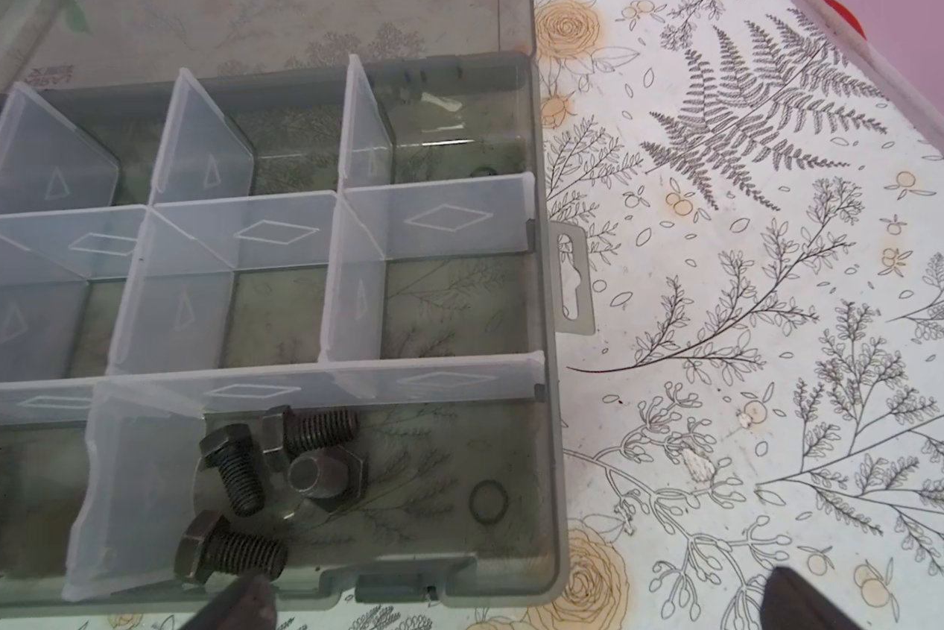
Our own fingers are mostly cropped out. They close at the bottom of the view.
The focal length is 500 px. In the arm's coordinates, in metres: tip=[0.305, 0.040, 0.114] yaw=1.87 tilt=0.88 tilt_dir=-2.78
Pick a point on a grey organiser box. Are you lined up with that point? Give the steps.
Grey organiser box: at (251, 277)
Going straight down, the gripper lands at: (537, 582)
Error right in the image ≈ -0.138 m
Error up in the image ≈ 0.120 m
Image right, in the arm's axes = (cos(yaw), sin(yaw)) = (cos(1.87), sin(1.87)) = (-0.295, 0.956)
Image up, in the arm's axes = (-sin(yaw), cos(yaw)) = (-0.956, -0.295)
Move = error right × image right + error up × image up = -0.138 × (-0.295, 0.956) + 0.120 × (-0.956, -0.295) = (-0.074, -0.167) m
Target = tip + move = (0.305, 0.040) + (-0.074, -0.167) = (0.231, -0.127) m
Distance to move = √((-0.074)² + (-0.167)²) = 0.183 m
Lined up (within 0.02 m)? 0.183 ≥ 0.02, so no
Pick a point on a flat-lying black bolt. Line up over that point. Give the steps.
Flat-lying black bolt: at (226, 551)
Going straight down, the gripper lands at: (537, 582)
Error right in the image ≈ -0.117 m
Error up in the image ≈ 0.008 m
Image right, in the arm's axes = (cos(yaw), sin(yaw)) = (cos(1.87), sin(1.87)) = (-0.295, 0.956)
Image up, in the arm's axes = (-sin(yaw), cos(yaw)) = (-0.956, -0.295)
Move = error right × image right + error up × image up = -0.117 × (-0.295, 0.956) + 0.008 × (-0.956, -0.295) = (0.027, -0.114) m
Target = tip + move = (0.305, 0.040) + (0.027, -0.114) = (0.332, -0.074) m
Distance to move = √(0.027² + (-0.114)²) = 0.117 m
Lined up before moving (within 0.02 m)? 0.117 ≥ 0.02, so no
